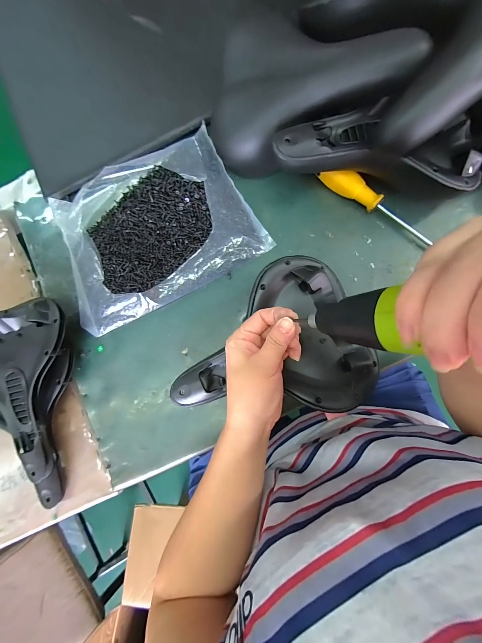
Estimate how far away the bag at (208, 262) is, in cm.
38.8
